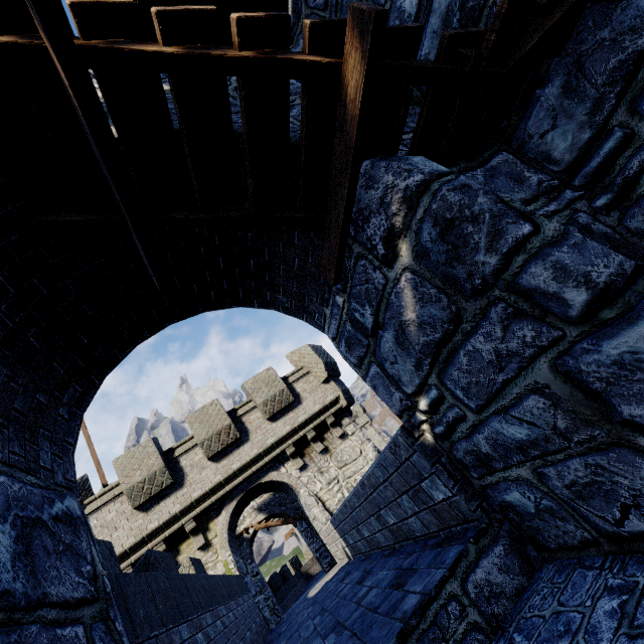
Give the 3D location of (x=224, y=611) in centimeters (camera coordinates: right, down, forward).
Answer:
(-167, 498, 555)

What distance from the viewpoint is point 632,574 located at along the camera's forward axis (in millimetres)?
1868

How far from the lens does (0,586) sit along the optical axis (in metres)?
1.52

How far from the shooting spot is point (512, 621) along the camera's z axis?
232cm

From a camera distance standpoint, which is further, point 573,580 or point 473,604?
point 473,604

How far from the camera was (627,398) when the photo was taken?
1.59 metres

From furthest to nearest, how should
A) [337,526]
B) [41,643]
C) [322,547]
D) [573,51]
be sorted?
[322,547]
[337,526]
[573,51]
[41,643]

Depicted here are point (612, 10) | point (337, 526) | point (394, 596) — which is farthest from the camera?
point (337, 526)

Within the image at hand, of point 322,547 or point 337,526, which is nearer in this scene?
point 337,526

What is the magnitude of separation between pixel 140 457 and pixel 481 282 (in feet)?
41.7

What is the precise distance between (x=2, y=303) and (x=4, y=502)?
1.30m

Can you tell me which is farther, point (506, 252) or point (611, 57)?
point (611, 57)

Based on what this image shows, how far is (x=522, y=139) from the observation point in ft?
8.96

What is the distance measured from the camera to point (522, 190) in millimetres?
2543

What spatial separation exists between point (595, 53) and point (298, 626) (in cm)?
931

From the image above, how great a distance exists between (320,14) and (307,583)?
30.9 metres

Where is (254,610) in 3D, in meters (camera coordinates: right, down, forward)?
(-1.82, 7.73, 8.63)

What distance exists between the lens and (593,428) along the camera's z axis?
1.80 m

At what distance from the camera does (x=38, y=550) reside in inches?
74.9

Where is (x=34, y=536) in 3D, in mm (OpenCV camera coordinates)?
(-1726, 1291, 1935)

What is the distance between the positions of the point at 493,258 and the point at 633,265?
0.65m

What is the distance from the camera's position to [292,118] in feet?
9.98

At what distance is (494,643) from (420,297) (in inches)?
98.9
